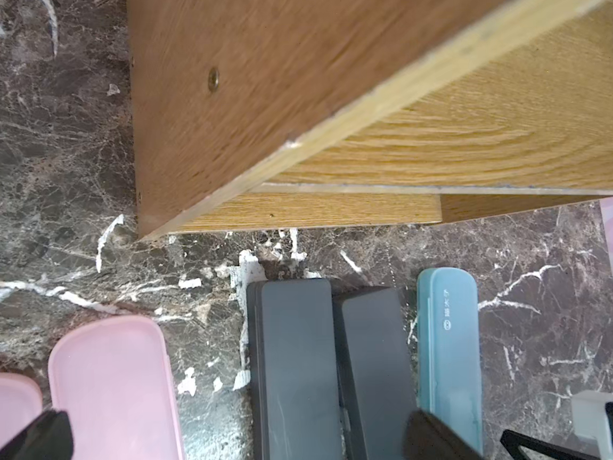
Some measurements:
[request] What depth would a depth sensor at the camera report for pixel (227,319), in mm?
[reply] 281 millimeters
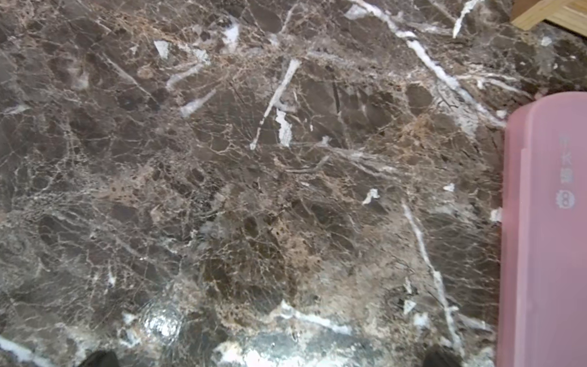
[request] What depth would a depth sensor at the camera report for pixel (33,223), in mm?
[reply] 164 millimeters
